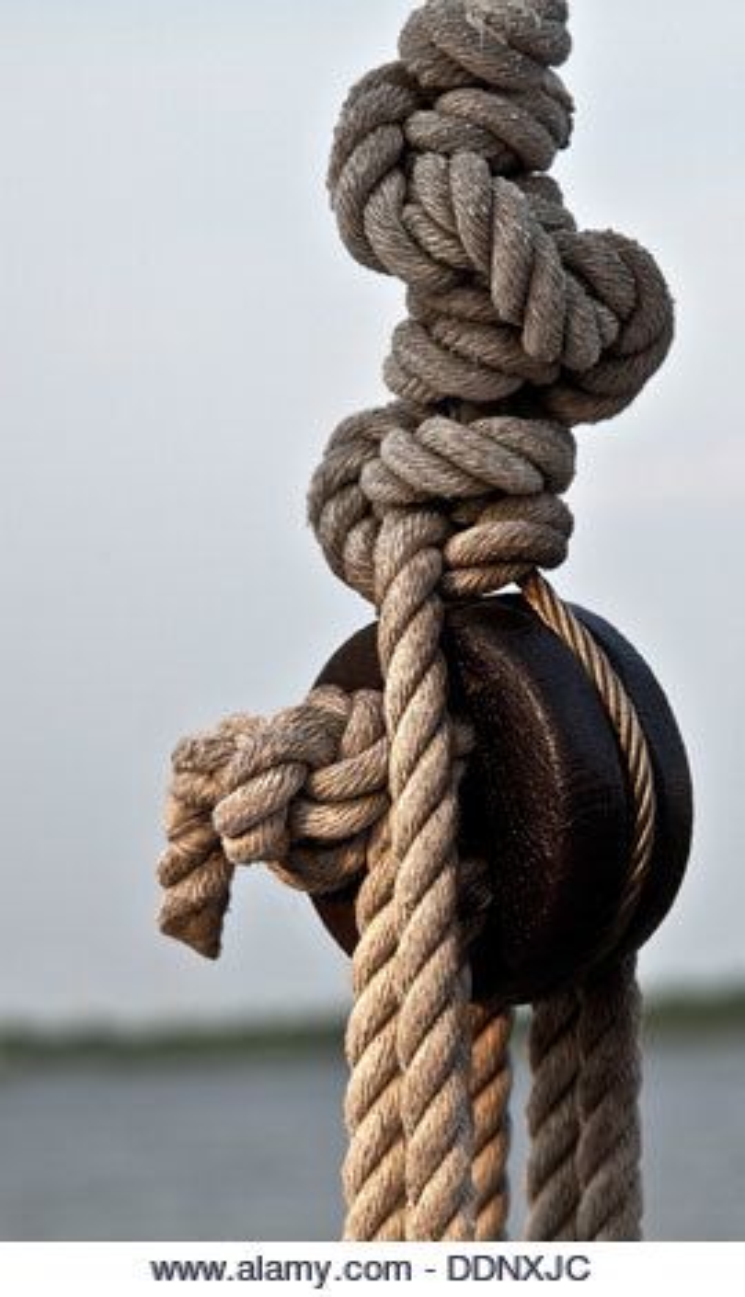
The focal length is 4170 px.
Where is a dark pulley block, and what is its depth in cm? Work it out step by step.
Pixel: (544, 796)
Edges: (509, 597), (575, 978)
Span in pixels = √((575 - 509)² + (978 - 597)²) = 387 px
Physical span ≈ 15.1 cm
Depth = focal length · physical span / span in pixels = 4170 · 15.1 / 387 = 162.7 cm
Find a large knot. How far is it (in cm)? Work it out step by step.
Pixel: (451, 481)
Edges: (310, 492), (561, 500)
Span in pixels = √((561 - 310)² + (500 - 492)²) = 251 px
Physical span ≈ 10.0 cm
Depth = focal length · physical span / span in pixels = 4170 · 10.0 / 251 = 166.1 cm
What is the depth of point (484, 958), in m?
1.654
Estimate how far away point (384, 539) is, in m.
1.658
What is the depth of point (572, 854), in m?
1.608
